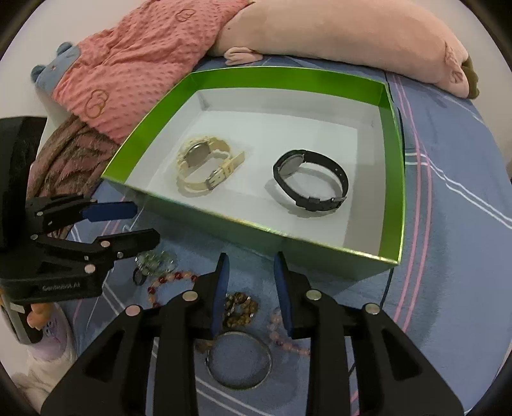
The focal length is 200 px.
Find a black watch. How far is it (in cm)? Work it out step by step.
Pixel: (292, 159)
Edges: (288, 151), (337, 207)
Span in pixels = sqrt((337 - 288)**2 + (207 - 151)**2) = 74 px
Actual span ~ 6.9 cm
Distance from the camera = focal length * actual span / span in pixels = 200 * 6.9 / 74 = 18.6 cm
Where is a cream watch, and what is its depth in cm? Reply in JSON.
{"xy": [196, 150], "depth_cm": 21.3}
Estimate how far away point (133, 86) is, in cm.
27.4
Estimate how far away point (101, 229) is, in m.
0.23
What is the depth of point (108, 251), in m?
0.10
